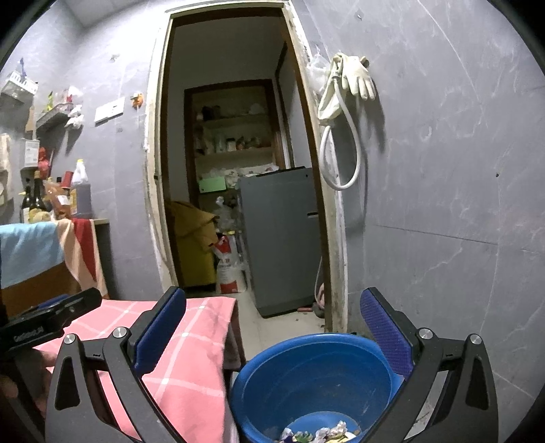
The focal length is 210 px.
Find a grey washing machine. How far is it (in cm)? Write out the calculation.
Location: (277, 203)
Edge pixels: (274, 172), (289, 310)
Span in the image = sqrt((289 - 274)**2 + (310 - 172)**2) = 139 px
Physical span ~ 83.3 cm
Depth = focal length * physical span / span in the image = 210 * 83.3 / 139 = 125.8 cm
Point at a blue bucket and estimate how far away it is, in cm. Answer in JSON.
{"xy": [313, 382], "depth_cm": 37.2}
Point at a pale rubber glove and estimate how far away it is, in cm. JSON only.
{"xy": [356, 77], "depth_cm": 50.8}
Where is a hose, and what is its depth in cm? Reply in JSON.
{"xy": [354, 133], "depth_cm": 66.3}
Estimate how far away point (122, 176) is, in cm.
68.6
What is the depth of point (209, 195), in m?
1.867
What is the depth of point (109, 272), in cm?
69.8
